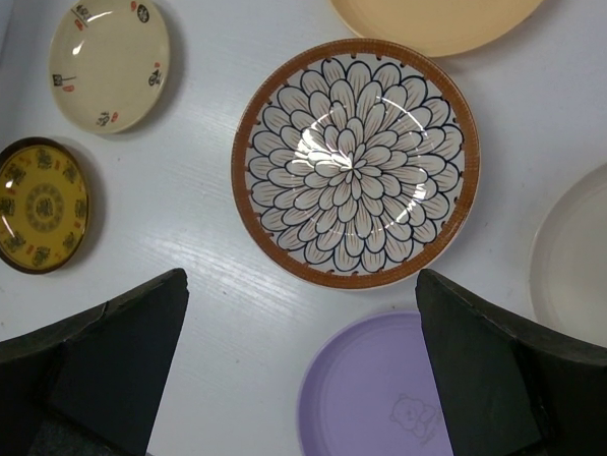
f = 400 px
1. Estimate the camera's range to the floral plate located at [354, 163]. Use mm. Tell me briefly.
That's 350 mm.
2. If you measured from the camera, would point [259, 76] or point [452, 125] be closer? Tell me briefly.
I'd say point [452, 125].
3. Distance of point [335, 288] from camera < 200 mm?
No
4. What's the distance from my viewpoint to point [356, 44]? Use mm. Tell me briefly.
The camera is 324 mm from point [356, 44].
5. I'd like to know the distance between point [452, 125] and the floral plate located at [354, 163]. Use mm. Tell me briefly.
My estimate is 86 mm.
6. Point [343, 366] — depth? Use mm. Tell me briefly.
Roughly 357 mm from the viewpoint.
